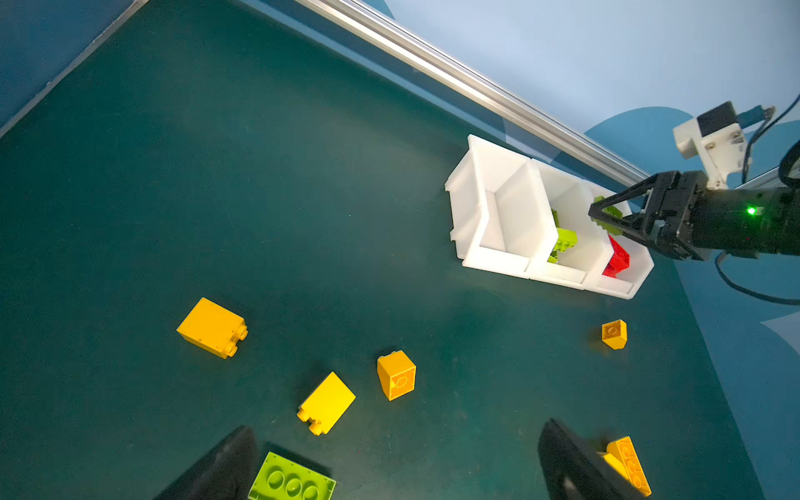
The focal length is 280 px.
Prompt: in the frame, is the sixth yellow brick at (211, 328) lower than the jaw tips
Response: no

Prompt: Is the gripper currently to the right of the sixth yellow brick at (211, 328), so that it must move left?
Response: yes

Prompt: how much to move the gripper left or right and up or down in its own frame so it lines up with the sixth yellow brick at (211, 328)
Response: 152 millimeters left; 63 millimeters down

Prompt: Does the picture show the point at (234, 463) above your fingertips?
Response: no

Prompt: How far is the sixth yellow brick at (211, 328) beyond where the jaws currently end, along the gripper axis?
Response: 120 millimeters

